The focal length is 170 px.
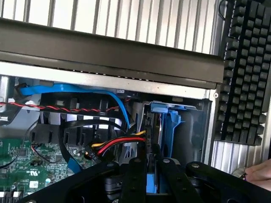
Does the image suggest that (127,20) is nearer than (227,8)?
Yes

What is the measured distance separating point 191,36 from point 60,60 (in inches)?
11.30

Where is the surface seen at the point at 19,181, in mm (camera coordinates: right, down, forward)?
(-197, 131, 278)

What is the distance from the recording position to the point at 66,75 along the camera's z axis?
14.3cm

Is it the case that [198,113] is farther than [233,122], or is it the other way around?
[233,122]

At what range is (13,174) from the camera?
0.907ft

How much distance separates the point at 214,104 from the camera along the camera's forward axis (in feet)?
0.55

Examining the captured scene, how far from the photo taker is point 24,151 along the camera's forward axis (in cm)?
27.8

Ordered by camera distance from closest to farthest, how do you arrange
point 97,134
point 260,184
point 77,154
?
point 97,134, point 77,154, point 260,184

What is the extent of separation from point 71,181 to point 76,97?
0.13 m

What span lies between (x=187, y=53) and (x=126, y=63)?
2.44 inches

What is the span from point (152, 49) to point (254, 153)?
1.249 feet

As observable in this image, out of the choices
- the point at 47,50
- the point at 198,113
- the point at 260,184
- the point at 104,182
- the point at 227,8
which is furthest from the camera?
the point at 227,8

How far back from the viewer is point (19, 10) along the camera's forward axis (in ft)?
0.94

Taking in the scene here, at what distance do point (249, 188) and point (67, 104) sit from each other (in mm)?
192

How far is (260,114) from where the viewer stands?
34.0cm

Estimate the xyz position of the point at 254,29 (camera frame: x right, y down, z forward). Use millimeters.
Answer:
(232, -144, 320)

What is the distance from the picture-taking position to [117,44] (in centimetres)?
15.0

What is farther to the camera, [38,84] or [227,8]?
[227,8]

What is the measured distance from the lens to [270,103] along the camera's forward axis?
36.6cm

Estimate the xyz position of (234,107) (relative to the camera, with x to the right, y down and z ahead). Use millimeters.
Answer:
(192, 9, 321)

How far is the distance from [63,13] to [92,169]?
12.03 inches

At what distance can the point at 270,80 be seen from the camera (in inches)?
13.34
